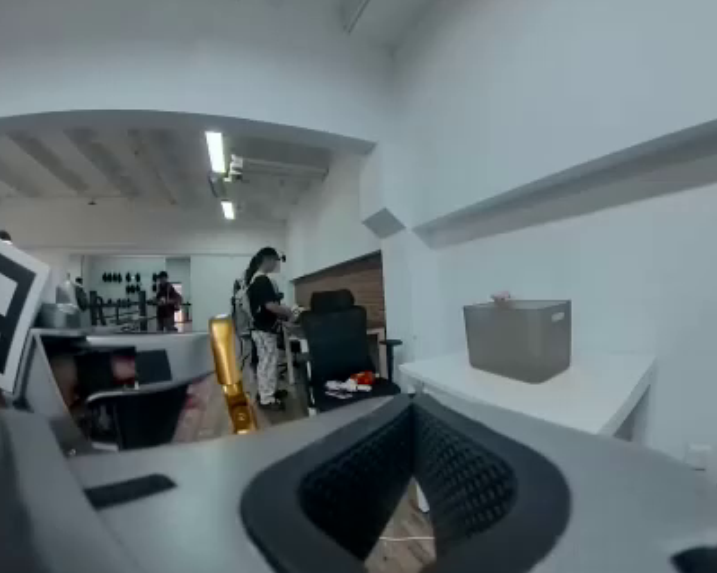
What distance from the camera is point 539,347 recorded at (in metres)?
0.695

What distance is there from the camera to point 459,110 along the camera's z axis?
4.065 feet

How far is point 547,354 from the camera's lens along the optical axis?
2.292 ft

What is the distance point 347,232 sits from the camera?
309.0 cm

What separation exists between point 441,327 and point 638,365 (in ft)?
4.055

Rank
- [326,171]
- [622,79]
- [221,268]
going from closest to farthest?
[622,79]
[326,171]
[221,268]

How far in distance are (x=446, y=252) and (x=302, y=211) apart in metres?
4.268

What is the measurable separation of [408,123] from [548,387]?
182.9cm

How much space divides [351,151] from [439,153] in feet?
2.573

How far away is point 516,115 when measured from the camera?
0.914m

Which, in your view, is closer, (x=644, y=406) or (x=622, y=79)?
(x=622, y=79)

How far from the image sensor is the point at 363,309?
7.058 feet

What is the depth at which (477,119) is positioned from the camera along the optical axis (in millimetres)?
1129

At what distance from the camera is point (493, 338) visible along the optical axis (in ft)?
2.789

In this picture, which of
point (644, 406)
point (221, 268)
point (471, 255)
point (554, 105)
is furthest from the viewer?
point (221, 268)

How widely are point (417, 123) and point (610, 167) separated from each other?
1273 millimetres

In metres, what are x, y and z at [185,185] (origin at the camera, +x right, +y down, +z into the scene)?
(-4.005, -2.185, 5.607)

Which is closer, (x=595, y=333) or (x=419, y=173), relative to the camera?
(x=595, y=333)

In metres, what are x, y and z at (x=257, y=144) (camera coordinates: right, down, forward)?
(-1.529, -2.026, 3.634)

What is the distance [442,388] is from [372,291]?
6.887 ft

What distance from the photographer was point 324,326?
2006 mm

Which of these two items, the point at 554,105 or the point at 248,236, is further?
the point at 248,236

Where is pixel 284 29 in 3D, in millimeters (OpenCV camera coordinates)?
(-639, -1875, 1530)
